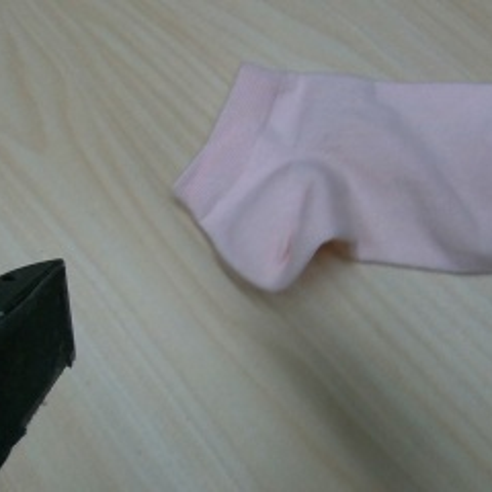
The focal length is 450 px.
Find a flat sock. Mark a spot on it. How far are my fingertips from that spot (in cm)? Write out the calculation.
Where the fingertips would meet: at (282, 271), depth ≈ 11.2 cm
Flat sock: at (437, 173), depth ≈ 16.7 cm
Ahead = object depth - fingertip depth = 16.7 - 11.2 = 5.5 cm
Right of the fingertips ≈ 6.3 cm
Down from the fingertips ≈ -3.4 cm
Total distance = sqrt(ahead^2 + right^2 + down^2) = sqrt(5.5^2 + 6.3^2 + (-3.4)^2) = 9.0 cm
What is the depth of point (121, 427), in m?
0.169
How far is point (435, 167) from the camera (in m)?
0.169
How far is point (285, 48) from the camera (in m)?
0.196
